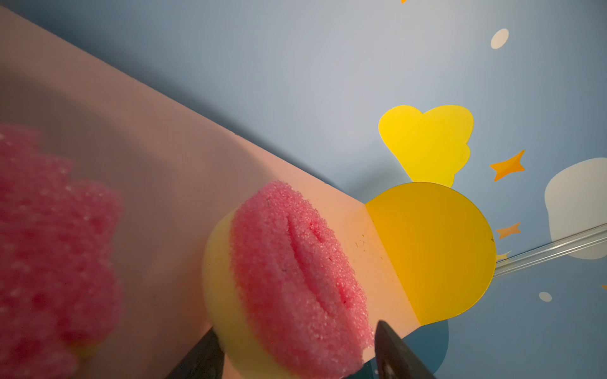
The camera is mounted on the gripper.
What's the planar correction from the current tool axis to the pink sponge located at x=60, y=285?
left 5.5 cm and up 5.1 cm
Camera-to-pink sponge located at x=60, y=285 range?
roughly 4.9 cm
